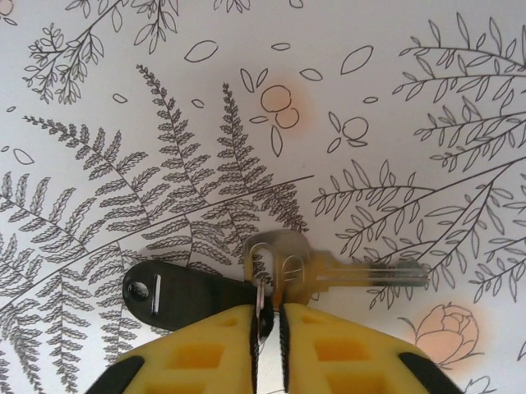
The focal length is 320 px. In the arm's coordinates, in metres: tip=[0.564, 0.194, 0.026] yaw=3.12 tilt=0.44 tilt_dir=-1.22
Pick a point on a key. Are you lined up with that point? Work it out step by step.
Key: at (306, 271)
Spot straight below the gripper: (271, 313)
Gap right in the image ≈ 0.011 m
Gap up in the image ≈ 0.013 m
Image right, in the arm's axes = (cos(yaw), sin(yaw)) = (cos(3.12), sin(3.12)) = (-1.000, 0.022)
Image up, in the arm's axes = (-sin(yaw), cos(yaw)) = (-0.022, -1.000)
Move = gap right × image right + gap up × image up = 0.011 × (-1.000, 0.022) + 0.013 × (-0.022, -1.000) = (-0.011, -0.013) m
New position = tip + move = (0.564, 0.194) + (-0.011, -0.013) = (0.553, 0.181) m
Length of the move = √((-0.011)² + (-0.013)²) = 0.017 m
Lined up (within 0.02 m)? 0.017 < 0.02, so yes
